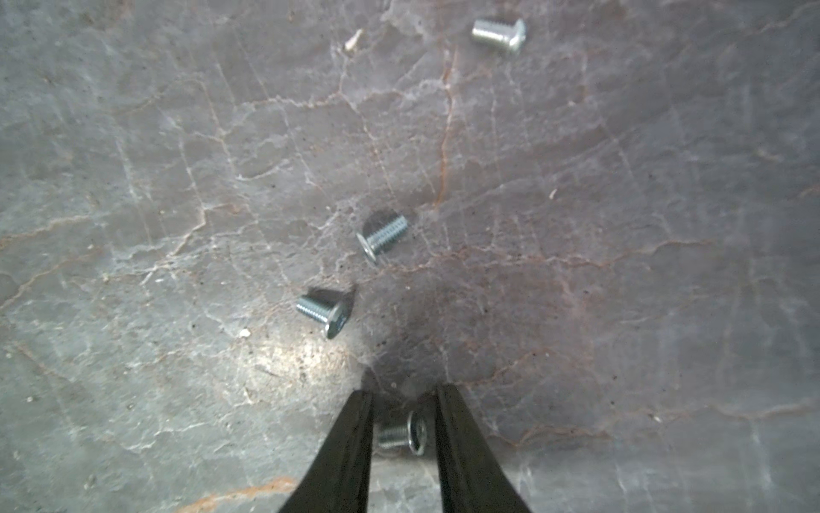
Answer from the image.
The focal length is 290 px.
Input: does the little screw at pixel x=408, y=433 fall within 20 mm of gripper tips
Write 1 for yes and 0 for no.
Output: 1
